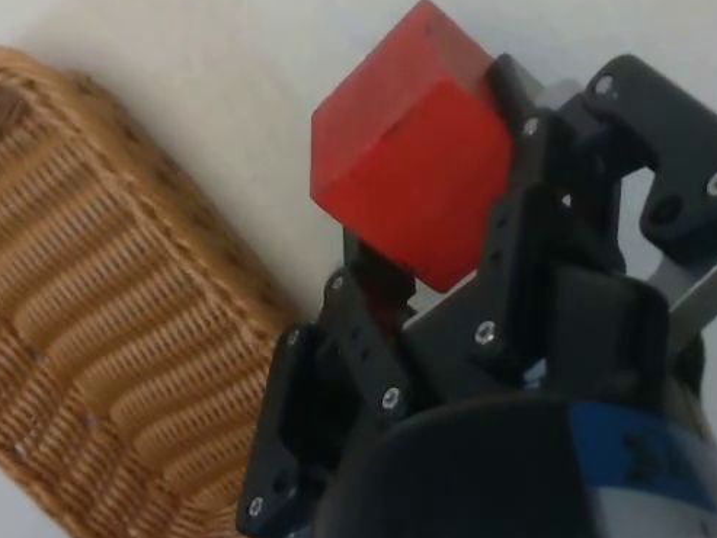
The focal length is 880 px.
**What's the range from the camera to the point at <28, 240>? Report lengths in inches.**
17.1 inches

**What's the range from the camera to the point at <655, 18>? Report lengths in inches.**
14.0 inches

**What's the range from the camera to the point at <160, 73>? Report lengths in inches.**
15.5 inches

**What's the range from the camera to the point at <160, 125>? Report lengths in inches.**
16.1 inches

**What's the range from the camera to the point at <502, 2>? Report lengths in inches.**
14.1 inches

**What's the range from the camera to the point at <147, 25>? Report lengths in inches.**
15.1 inches

